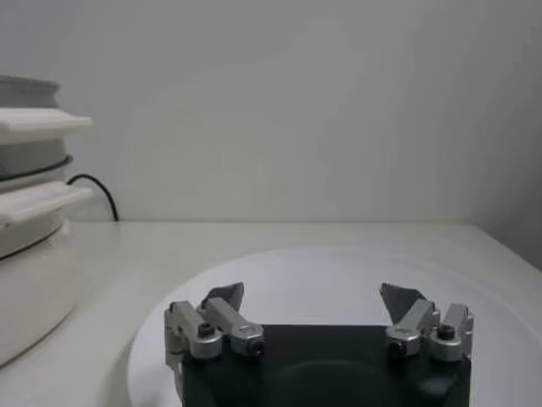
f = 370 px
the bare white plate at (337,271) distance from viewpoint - 417 mm.
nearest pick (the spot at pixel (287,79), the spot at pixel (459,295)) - The spot at pixel (459,295).
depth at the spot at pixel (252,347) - 142 mm.
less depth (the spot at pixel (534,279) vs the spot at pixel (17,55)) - The spot at pixel (534,279).
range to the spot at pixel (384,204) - 617 mm.
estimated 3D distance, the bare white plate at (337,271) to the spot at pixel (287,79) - 325 mm.
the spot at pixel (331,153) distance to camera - 604 mm.
